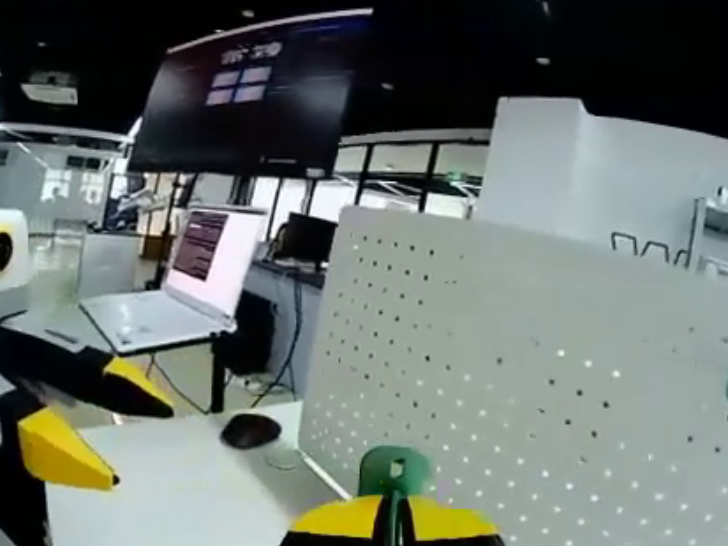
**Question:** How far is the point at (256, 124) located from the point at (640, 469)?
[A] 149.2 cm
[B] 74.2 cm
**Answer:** [B]

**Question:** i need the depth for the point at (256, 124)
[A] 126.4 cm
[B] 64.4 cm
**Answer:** [B]

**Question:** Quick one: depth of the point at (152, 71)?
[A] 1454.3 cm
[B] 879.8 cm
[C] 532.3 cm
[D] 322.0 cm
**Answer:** [D]

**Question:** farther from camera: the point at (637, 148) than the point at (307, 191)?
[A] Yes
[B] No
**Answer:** [B]

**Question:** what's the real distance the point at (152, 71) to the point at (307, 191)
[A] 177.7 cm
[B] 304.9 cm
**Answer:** [B]

